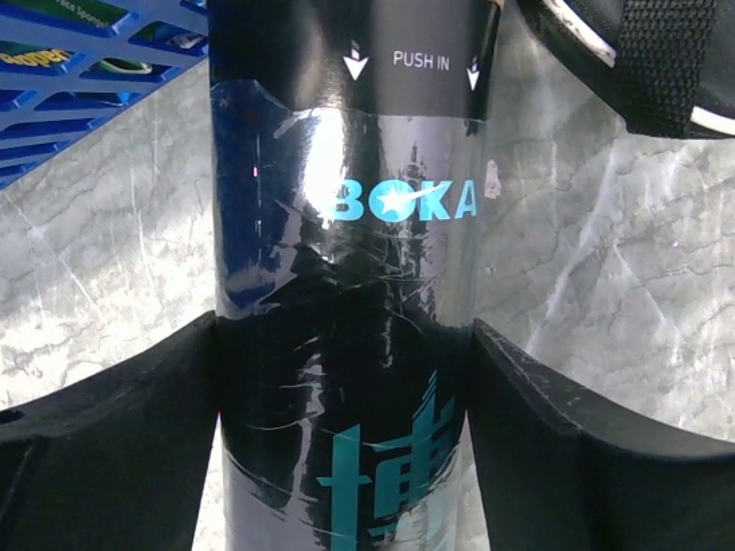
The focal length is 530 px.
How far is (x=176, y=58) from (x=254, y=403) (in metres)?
0.096

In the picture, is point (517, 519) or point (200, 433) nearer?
point (517, 519)

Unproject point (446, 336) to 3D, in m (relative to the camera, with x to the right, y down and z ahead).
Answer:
(0.017, 0.013, 0.113)

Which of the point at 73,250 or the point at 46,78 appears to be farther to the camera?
the point at 73,250

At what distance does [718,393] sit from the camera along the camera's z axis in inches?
6.05

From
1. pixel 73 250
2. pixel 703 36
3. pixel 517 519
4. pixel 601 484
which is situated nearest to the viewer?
pixel 601 484

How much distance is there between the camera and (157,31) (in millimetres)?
125

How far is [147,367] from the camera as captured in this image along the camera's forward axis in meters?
0.102

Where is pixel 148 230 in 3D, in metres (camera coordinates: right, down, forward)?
(-0.076, -0.016, 0.183)

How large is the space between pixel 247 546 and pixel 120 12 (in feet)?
0.401

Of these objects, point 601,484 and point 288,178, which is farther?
point 288,178

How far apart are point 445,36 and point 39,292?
0.180 meters

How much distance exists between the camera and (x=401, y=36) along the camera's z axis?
0.094m

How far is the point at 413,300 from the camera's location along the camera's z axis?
0.348ft

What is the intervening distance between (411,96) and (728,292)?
113mm

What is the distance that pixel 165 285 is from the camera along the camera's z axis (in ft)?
0.611

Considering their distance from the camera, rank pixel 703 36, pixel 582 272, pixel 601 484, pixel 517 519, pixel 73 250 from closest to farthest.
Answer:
pixel 601 484 → pixel 517 519 → pixel 703 36 → pixel 582 272 → pixel 73 250

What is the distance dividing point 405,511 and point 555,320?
7.5cm

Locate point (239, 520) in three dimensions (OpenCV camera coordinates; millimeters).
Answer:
(-31, 59, 127)

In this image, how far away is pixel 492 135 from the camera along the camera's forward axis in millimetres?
152

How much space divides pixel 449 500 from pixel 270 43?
10.9 centimetres

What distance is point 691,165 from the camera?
0.142m

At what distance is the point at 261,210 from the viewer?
0.103m
